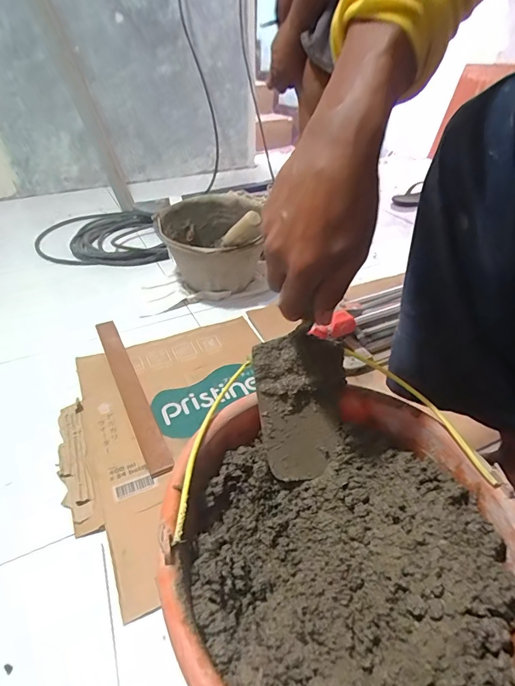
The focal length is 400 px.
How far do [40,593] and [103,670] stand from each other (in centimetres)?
11.0

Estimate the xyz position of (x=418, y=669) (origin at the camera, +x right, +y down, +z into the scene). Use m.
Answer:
(0.101, 0.204, 0.250)

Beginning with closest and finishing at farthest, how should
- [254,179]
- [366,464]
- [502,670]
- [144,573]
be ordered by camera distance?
[502,670] → [366,464] → [144,573] → [254,179]

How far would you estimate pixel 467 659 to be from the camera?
0.243m

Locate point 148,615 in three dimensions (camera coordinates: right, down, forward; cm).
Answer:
(-11.4, 28.7, 42.0)

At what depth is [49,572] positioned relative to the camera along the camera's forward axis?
1.477 ft

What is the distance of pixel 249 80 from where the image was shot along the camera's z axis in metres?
1.732

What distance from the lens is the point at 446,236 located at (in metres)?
0.368

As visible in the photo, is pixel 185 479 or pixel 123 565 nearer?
pixel 185 479

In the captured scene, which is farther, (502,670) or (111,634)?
(111,634)

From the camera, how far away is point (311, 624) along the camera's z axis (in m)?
0.307

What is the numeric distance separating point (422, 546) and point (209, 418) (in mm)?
202

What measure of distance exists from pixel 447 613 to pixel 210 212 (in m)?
0.904

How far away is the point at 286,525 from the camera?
0.369 metres

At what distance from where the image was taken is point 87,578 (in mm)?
444

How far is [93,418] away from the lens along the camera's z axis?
62.6 cm

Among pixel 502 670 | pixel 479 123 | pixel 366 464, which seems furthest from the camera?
pixel 366 464

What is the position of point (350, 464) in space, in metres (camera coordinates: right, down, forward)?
(0.090, 0.117, 0.385)

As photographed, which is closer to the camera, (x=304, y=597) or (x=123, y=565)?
(x=304, y=597)

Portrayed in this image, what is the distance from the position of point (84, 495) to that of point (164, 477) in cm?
10.1

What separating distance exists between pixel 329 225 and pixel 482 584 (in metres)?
0.271

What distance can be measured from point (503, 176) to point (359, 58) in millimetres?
140

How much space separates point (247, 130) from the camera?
6.055 ft
